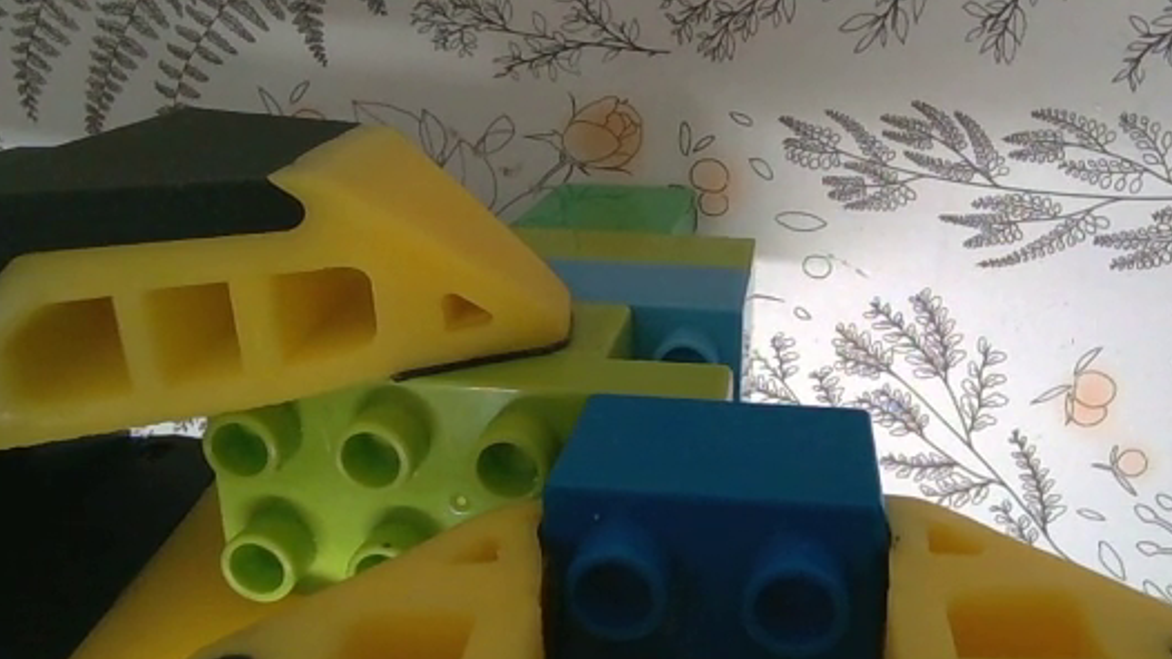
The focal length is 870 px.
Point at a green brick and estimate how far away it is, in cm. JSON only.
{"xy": [339, 477], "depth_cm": 10.4}
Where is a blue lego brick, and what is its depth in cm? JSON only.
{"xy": [716, 533], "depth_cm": 7.9}
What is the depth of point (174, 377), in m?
0.091
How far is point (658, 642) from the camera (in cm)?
8.0
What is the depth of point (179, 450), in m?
0.139
